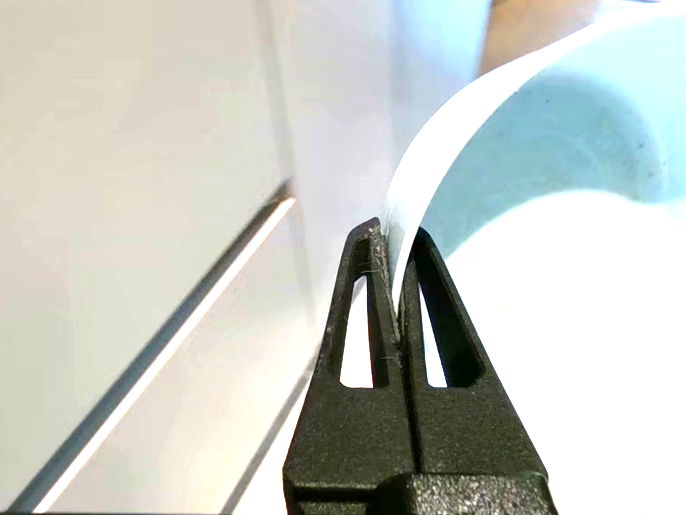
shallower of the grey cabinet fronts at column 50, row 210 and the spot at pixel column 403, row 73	the grey cabinet fronts at column 50, row 210
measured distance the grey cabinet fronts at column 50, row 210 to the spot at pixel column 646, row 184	11.4 in
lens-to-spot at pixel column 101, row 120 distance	10.9 in
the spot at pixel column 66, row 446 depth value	13.7 in
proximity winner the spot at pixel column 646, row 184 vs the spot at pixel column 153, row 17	the spot at pixel column 646, row 184
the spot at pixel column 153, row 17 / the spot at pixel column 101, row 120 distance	2.6 in
